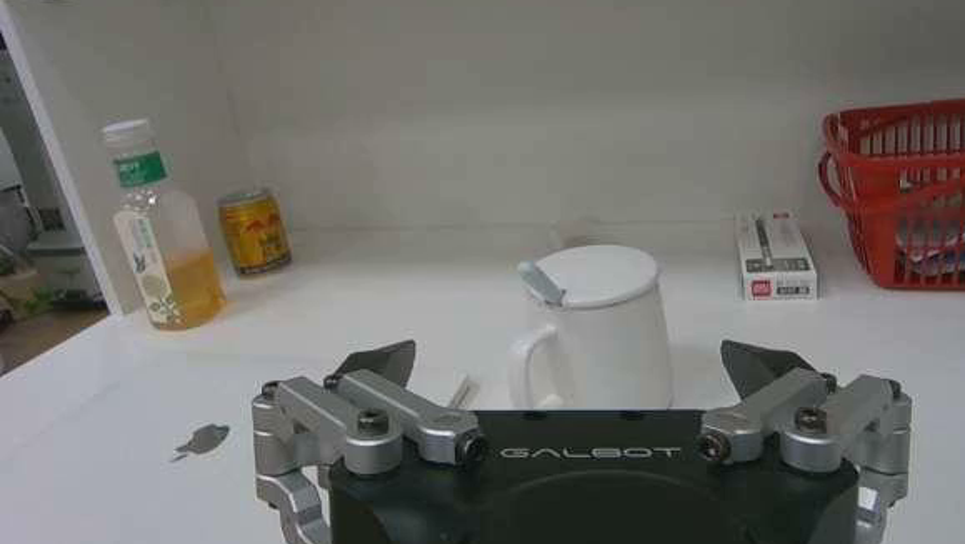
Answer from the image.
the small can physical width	6.3 cm
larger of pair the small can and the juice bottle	The juice bottle
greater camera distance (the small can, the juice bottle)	The small can
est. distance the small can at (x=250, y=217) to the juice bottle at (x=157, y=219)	12.1 cm
